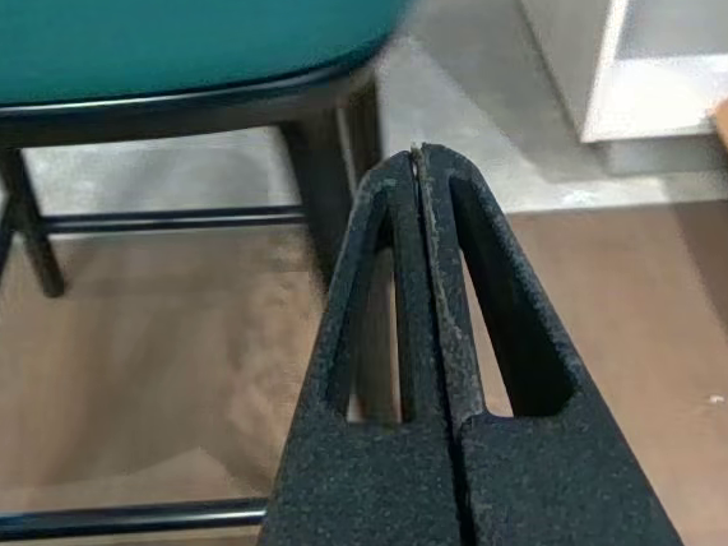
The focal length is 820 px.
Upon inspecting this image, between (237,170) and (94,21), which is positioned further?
(237,170)

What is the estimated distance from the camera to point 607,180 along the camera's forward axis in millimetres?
1116

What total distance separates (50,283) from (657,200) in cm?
78.0

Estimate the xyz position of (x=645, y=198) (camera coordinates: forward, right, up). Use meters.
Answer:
(1.092, 0.375, 0.101)

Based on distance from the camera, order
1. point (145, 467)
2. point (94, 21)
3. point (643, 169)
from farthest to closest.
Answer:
point (643, 169) > point (145, 467) > point (94, 21)

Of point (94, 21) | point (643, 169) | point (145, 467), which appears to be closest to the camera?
point (94, 21)

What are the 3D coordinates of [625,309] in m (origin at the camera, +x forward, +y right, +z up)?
(0.969, 0.305, -0.040)

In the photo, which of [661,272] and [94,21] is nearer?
[94,21]

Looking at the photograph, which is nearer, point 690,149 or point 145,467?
point 145,467

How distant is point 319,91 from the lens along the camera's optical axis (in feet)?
1.187

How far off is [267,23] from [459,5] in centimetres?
120.0

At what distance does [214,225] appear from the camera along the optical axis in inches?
35.11

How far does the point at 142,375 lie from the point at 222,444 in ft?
0.428

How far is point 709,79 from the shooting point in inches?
41.99

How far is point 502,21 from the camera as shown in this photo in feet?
4.586

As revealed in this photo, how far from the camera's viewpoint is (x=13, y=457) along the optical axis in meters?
0.856

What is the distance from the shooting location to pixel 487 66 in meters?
1.303

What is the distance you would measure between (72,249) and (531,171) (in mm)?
623

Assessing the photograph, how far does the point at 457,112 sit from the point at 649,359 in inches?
19.20

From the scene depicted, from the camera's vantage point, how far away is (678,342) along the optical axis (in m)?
0.940

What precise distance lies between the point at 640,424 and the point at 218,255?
20.92 inches

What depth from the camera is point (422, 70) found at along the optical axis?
1303mm

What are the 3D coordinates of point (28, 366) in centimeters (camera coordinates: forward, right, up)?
(92.9, -38.0, -10.4)
